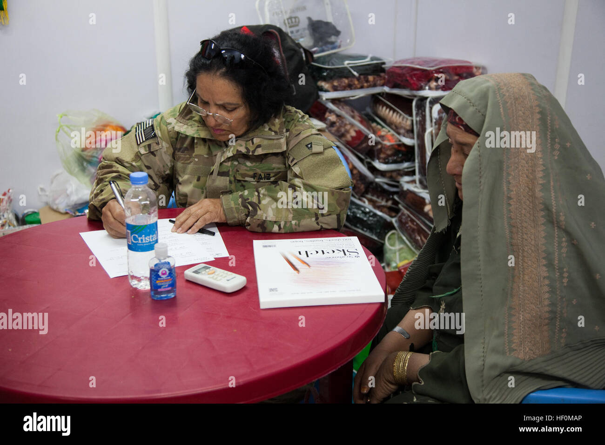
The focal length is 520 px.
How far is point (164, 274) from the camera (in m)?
1.25
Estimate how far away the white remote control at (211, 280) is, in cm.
134.4
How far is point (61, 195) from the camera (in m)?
3.29
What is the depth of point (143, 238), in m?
1.35
